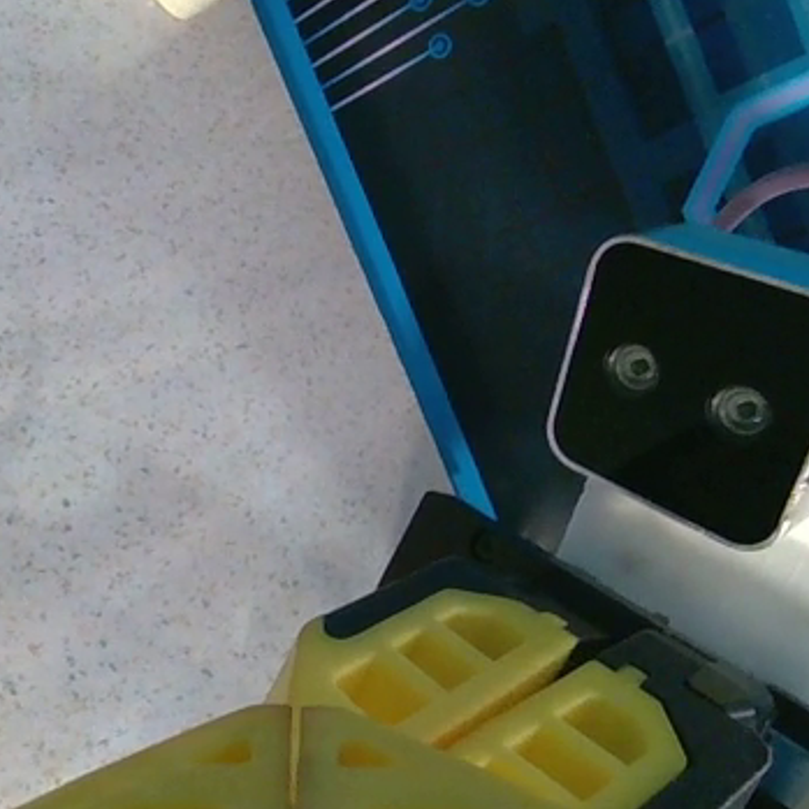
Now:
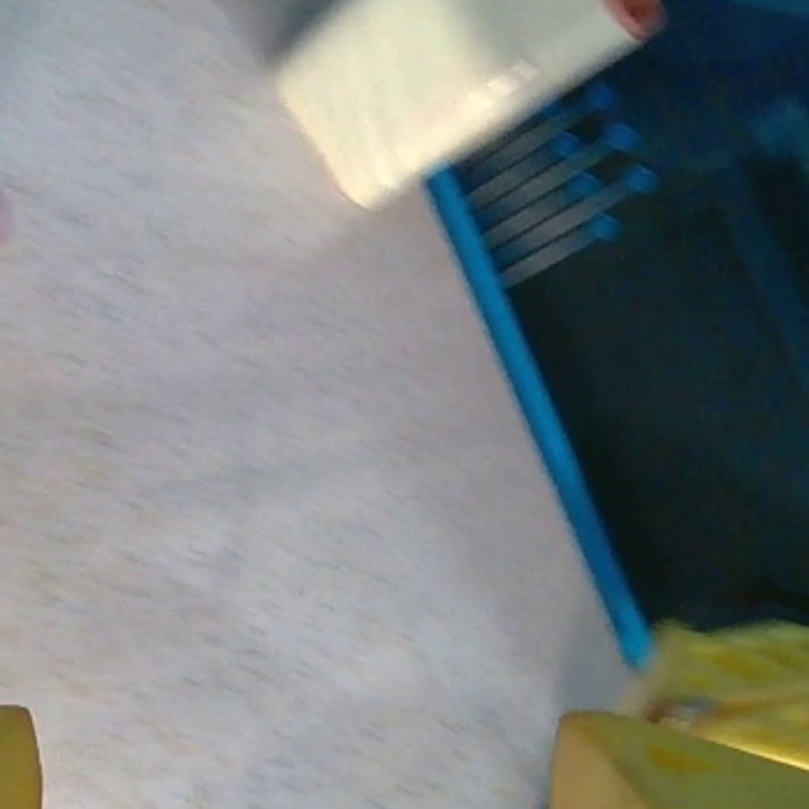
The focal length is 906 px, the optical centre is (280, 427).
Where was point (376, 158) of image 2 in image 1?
out of view
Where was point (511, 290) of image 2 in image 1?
[340, 115]
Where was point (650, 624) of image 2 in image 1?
[480, 460]
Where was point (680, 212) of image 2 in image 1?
[518, 30]
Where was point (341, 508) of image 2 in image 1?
[159, 362]
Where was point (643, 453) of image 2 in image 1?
[476, 289]
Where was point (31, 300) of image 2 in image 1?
out of view
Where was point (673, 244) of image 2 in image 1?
[511, 66]
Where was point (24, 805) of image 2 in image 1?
on the gripper
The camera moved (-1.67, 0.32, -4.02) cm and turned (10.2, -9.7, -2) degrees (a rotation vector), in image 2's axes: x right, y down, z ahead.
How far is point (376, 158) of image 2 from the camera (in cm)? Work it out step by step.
In image 1: out of view, so can't triangulate
Depth by eye ≈ 59.2 cm
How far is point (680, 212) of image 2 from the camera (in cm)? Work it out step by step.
In image 1: (518, 30)
Lens distortion: small
Without the rotation = (518, 30) rotated by (-10.2, 9.7, 2) degrees = (683, 204)
Shift in y = 204 - 212 = -8 px, too small to triangulate
Depth by eye ≈ 66.2 cm
